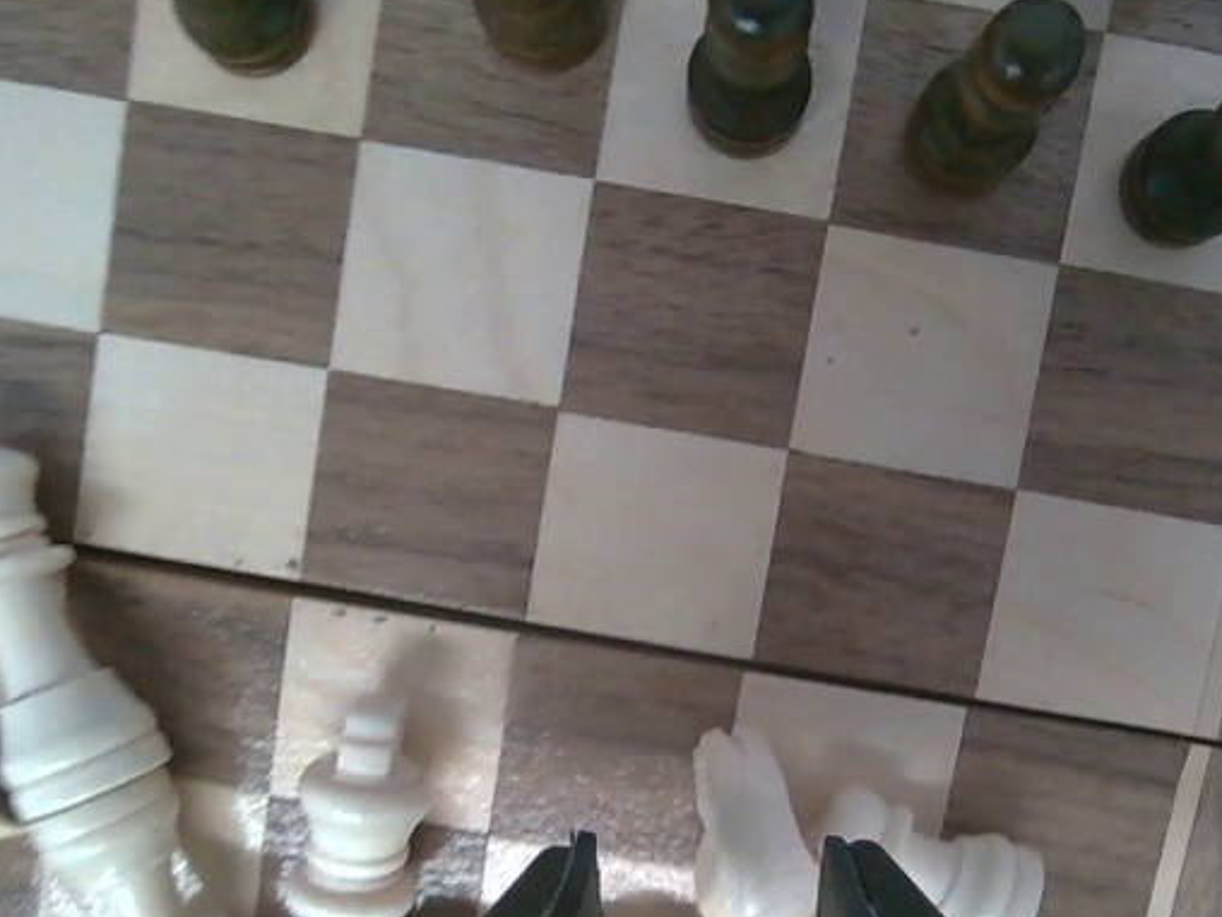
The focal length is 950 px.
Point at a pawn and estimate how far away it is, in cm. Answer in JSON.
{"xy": [973, 128], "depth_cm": 10.8}
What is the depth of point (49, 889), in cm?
13.0
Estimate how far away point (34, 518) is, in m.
0.118
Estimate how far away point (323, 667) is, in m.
0.126
